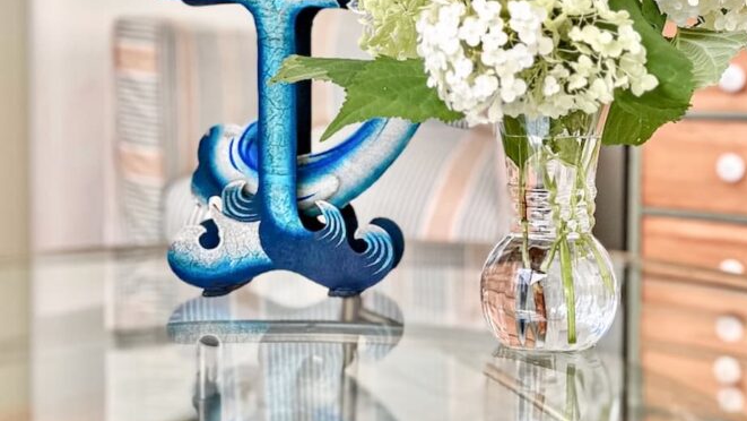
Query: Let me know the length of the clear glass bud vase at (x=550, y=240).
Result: Around 14.5 centimeters long.
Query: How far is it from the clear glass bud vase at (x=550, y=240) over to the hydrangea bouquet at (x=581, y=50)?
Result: 14.8 centimeters or so.
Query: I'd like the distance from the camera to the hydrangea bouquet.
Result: Maybe 90.1 centimeters.
